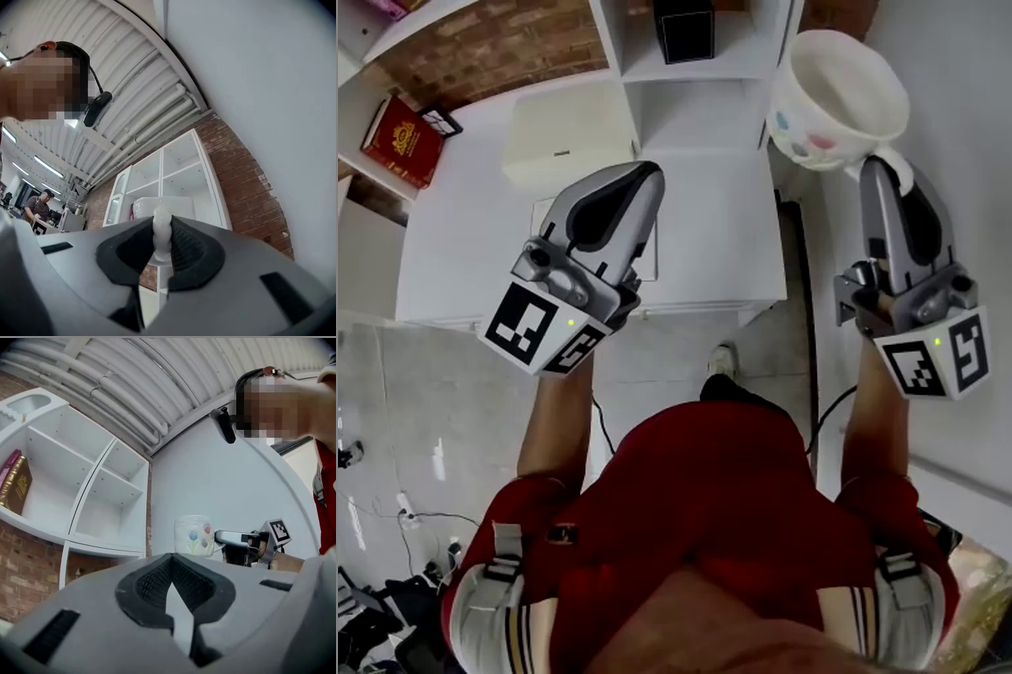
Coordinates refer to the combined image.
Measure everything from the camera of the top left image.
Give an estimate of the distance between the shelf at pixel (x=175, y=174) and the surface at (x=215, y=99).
877 mm

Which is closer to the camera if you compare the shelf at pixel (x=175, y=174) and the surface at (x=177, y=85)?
The shelf at pixel (x=175, y=174)

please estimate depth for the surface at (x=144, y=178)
1100 mm

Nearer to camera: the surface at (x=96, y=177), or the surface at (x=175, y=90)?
The surface at (x=175, y=90)

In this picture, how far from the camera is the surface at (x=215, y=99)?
826 mm

